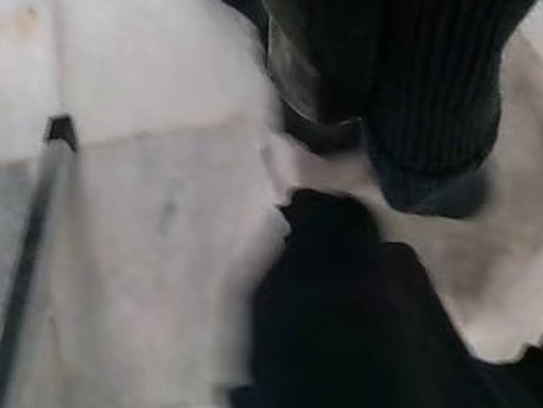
In this picture, how far from the camera is the surface at (93, 294)?
Answer:
706 mm
depth from camera for the surface at (110, 365)
Answer:
727 mm
At what distance from the camera does the surface at (457, 258) appear?
Answer:
659 mm
How far does the camera sit from the surface at (228, 19)?
Answer:
623 mm
